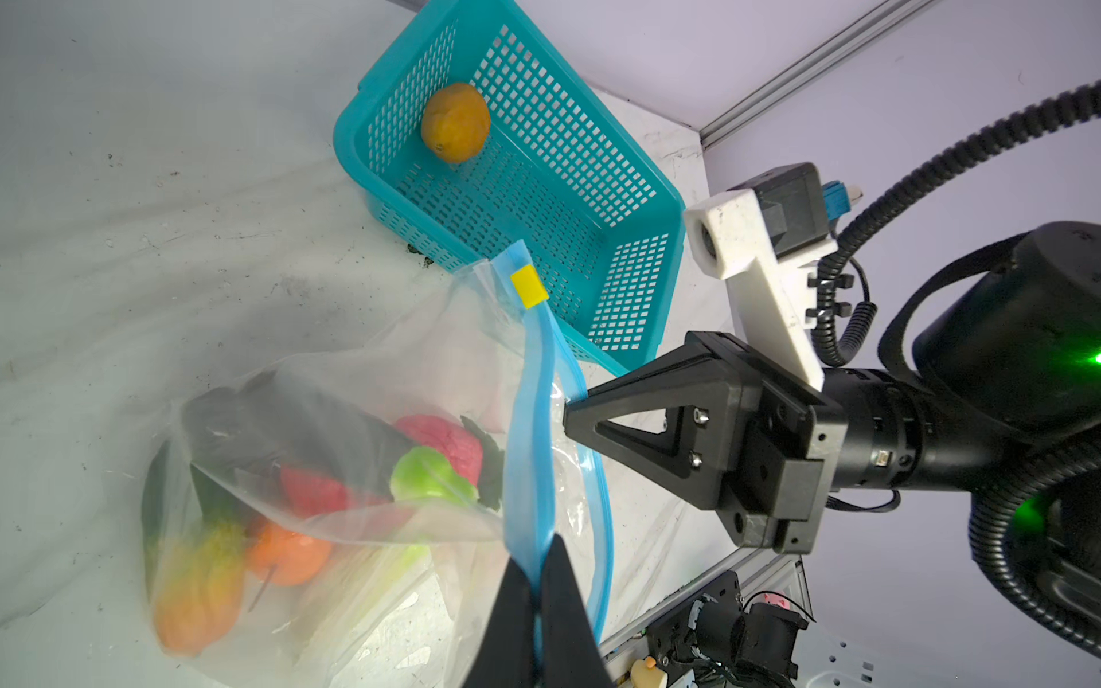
camera depth of the teal basket located at x=667, y=196: 494 mm.
the teal basket located at x=667, y=196 distance from the yellow-orange mango located at x=456, y=122: 269 mm.
the yellow-orange mango located at x=456, y=122 physical width: 76 mm.
distance camera to the yellow-orange mango located at x=456, y=122: 388 mm.
